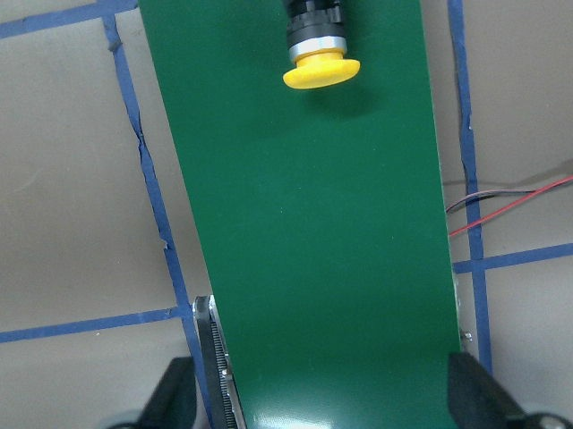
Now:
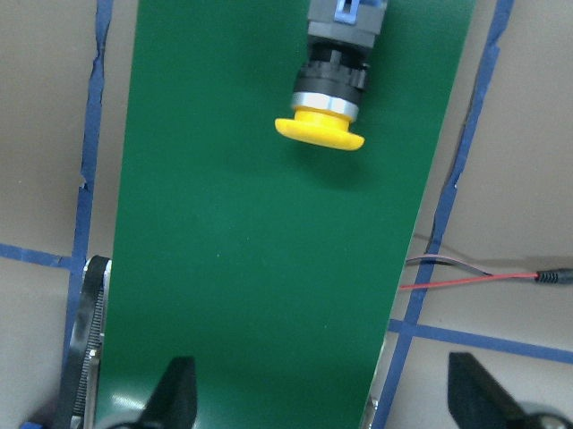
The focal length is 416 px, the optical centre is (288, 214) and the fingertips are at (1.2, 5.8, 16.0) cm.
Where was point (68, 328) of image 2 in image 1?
[197, 364]
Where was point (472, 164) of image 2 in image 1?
[477, 103]
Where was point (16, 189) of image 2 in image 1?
[117, 268]
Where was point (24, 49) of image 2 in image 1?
[85, 161]
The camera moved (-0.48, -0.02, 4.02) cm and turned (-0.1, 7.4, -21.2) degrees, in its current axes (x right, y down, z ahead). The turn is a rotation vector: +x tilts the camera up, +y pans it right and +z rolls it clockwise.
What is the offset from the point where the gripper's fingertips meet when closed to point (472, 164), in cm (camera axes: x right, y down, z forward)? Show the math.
In image 1: (477, 103)
Lens distortion: small
Corrected for the turn = (477, 103) rotated by (0.1, -7.4, 21.2) degrees = (442, 171)
Shift in x = 442 - 472 = -30 px
Pixels from centre = 442 - 288 = 154 px
Depth = (focal length · move right - pixels from centre · move ahead) / shift = (416 · (-0.48) - 154 · 4.02) / (-30) = (-199.68 - 619.08) / (-30) = -818.76 / (-30) = 27.3 cm
Right of the camera = (x - centre x) · depth / focal length = (472 - 288) · 27.3 / 416 = 12.1 cm
Down from the camera = (y - centre y) · depth / focal length = (164 - 214) · 27.3 / 416 = -3.3 cm
Offset = (right, down, depth) - fingertips = (12.1, -3.3, 27.3) - (1.2, 5.8, 16.0) = (10.9, -9.1, 11.3) cm
Would closing now pinch that exact spot? no
